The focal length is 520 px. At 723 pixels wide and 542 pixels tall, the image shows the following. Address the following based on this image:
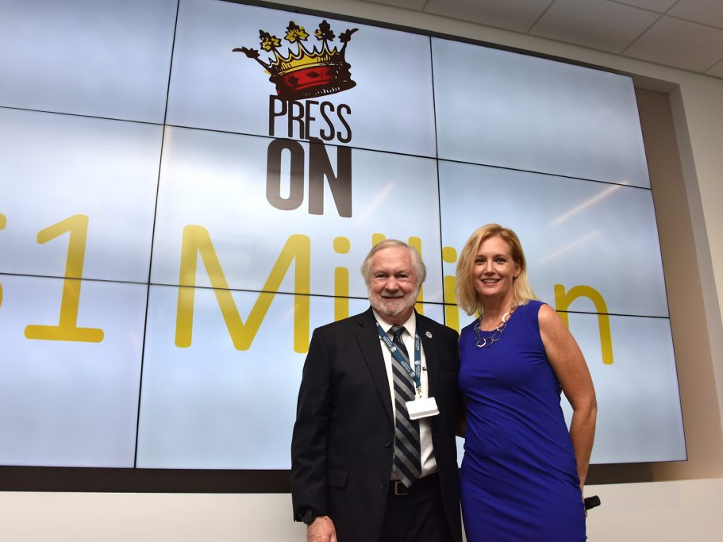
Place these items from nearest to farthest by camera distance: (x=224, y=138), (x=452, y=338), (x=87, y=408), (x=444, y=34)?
(x=452, y=338), (x=87, y=408), (x=224, y=138), (x=444, y=34)

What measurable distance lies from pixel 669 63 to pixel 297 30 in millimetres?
2834

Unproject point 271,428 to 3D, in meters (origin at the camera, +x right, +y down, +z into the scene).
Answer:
(-0.44, 0.76, 2.55)

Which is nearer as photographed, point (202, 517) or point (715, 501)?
point (202, 517)

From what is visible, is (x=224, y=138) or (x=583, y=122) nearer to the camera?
(x=224, y=138)

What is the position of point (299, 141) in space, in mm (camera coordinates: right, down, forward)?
(-346, -723, 2929)

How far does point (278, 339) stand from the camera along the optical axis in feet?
8.66

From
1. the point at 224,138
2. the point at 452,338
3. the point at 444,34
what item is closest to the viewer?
the point at 452,338

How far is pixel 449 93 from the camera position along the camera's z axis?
323 cm

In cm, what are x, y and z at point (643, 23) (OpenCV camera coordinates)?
(192, -168, 357)

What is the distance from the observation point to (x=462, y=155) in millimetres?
3160

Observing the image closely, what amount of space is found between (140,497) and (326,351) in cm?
134

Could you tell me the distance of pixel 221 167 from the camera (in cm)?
277

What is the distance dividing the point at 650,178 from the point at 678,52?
981 millimetres

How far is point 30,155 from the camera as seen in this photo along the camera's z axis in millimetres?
2551

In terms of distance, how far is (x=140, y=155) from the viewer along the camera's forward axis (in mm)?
2689

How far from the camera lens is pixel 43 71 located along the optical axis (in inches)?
105

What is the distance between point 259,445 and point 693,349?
2914mm

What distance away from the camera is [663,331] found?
3.27 m

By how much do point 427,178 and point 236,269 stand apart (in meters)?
1.21

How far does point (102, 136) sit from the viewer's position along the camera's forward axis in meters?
2.66

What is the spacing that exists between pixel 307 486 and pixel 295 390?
3.45ft
